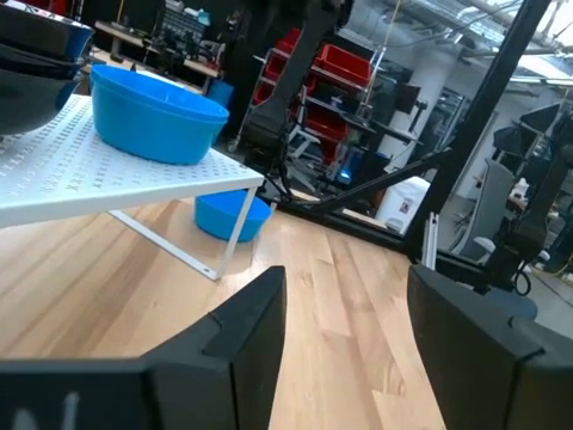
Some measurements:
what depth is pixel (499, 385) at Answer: Close to 6.1 centimetres.
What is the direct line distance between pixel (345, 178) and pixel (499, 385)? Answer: Straight line: 371.2 centimetres.
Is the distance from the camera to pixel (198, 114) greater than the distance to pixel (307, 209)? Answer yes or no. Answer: No.
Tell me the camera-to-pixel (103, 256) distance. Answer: About 42.3 centimetres from the camera.
